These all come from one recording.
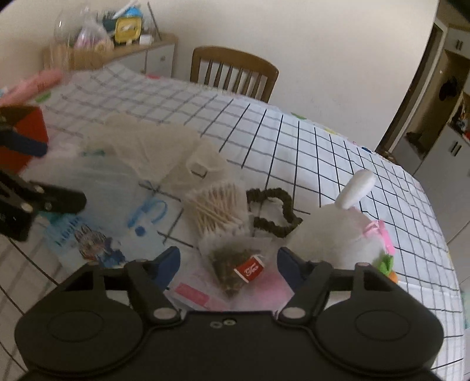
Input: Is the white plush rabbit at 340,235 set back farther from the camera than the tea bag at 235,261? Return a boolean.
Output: False
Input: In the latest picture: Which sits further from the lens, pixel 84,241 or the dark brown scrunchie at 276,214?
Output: The dark brown scrunchie at 276,214
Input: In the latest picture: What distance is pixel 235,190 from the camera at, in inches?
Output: 9in
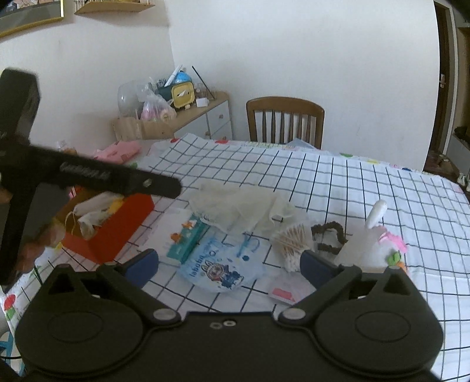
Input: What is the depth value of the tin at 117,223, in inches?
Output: 14in
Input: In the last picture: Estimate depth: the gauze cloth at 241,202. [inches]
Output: 15in
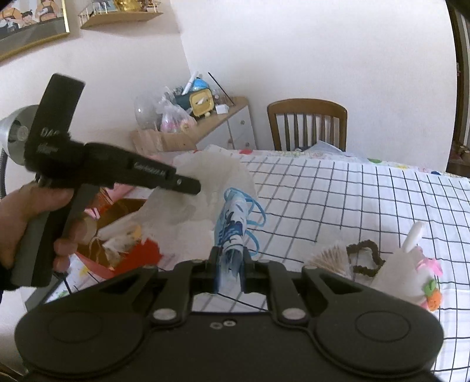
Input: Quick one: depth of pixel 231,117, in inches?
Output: 41in
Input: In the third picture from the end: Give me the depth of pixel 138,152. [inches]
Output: 9in
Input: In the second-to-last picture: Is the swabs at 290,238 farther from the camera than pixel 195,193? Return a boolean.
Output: False
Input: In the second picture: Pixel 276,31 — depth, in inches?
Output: 35in
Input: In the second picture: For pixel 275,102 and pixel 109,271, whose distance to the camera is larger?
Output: Pixel 275,102
